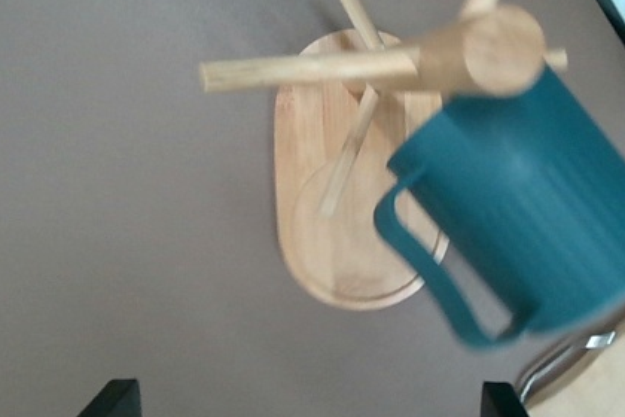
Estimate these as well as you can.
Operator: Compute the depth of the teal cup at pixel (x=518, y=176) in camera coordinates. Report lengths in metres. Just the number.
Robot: 0.210
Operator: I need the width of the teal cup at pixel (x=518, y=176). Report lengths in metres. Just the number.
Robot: 0.087
